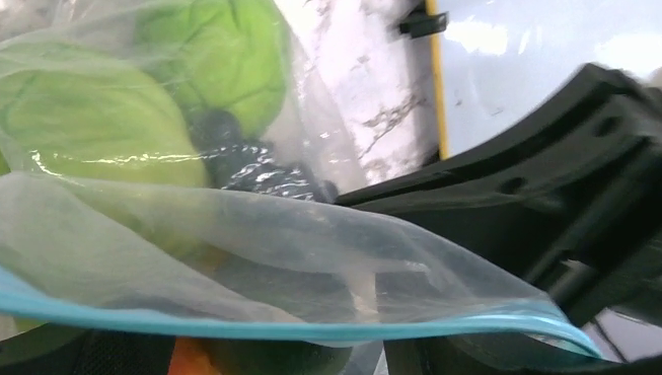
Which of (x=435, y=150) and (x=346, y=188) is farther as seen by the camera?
(x=435, y=150)

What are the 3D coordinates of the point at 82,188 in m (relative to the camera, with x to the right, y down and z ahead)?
(-0.071, 0.000, 0.121)

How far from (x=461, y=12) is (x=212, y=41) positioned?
0.868 ft

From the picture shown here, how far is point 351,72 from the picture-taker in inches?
13.31

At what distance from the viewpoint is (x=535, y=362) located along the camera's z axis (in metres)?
0.066

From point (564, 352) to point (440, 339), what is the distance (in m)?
0.021

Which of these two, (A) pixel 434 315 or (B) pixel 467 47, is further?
(B) pixel 467 47

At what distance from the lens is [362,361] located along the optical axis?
0.420 meters

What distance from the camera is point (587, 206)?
0.150m

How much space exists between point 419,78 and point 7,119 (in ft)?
1.148

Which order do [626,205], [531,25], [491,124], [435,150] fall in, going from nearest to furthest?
1. [626,205]
2. [531,25]
3. [491,124]
4. [435,150]

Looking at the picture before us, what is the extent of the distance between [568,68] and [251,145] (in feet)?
1.116

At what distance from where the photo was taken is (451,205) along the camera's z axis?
0.558 ft

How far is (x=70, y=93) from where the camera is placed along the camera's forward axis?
136 mm

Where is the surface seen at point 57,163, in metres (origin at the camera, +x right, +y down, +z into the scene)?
(-0.083, -0.007, 0.128)

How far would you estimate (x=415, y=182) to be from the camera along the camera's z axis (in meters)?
0.190

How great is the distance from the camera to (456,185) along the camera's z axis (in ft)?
0.578
